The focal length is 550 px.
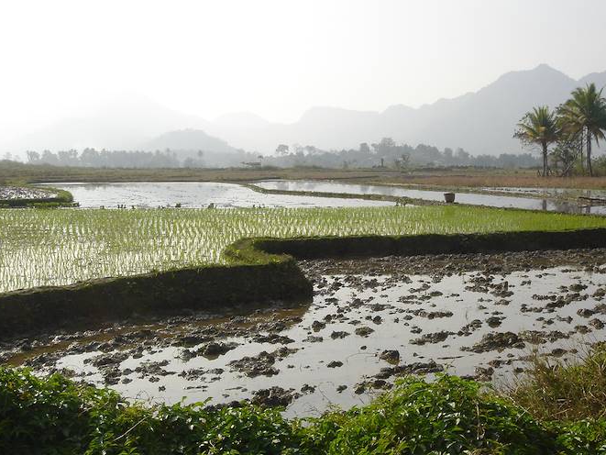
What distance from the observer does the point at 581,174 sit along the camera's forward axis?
39104 millimetres

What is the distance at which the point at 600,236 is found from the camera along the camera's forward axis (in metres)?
13.7

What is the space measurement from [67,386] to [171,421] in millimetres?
942

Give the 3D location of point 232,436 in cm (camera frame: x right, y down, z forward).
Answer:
(-45, 133, 351)

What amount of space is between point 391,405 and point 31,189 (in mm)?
30654

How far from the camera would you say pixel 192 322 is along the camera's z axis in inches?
318

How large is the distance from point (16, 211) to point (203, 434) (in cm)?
1815

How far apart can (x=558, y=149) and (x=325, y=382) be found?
42.7 meters

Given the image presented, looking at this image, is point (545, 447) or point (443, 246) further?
point (443, 246)

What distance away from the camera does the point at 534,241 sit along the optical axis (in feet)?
44.2

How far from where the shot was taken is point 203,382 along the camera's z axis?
19.4ft

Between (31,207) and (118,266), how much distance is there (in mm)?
13145

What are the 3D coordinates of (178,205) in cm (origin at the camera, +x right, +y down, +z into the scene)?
(-507, -91, 2245)

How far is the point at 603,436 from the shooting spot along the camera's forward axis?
3253mm

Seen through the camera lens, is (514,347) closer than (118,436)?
No

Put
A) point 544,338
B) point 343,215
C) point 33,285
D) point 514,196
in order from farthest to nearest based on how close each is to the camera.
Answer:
point 514,196 > point 343,215 > point 33,285 > point 544,338

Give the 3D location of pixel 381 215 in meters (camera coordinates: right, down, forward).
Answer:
(2.57, -0.40, 17.86)

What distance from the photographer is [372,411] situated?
3.48m

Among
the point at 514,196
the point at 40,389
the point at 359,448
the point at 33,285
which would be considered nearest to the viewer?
the point at 359,448

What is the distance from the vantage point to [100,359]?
6573 mm

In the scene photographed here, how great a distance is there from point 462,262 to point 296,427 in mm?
9034

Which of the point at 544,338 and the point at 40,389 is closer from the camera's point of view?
the point at 40,389

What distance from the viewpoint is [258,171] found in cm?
5808
